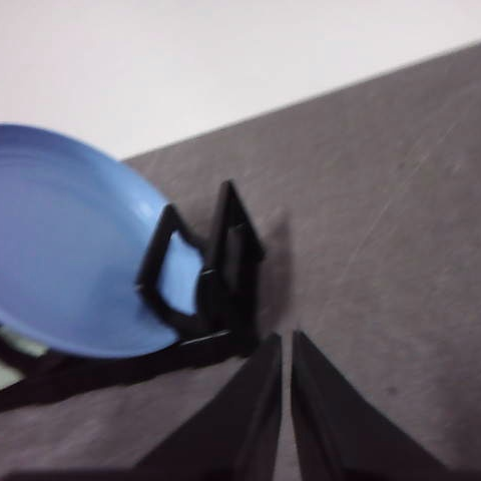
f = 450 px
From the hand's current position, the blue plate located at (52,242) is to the left.
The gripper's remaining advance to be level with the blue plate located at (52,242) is 19.9 centimeters.
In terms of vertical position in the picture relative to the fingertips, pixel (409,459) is further down.
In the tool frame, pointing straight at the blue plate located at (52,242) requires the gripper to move down.
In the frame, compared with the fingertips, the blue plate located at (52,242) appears higher.
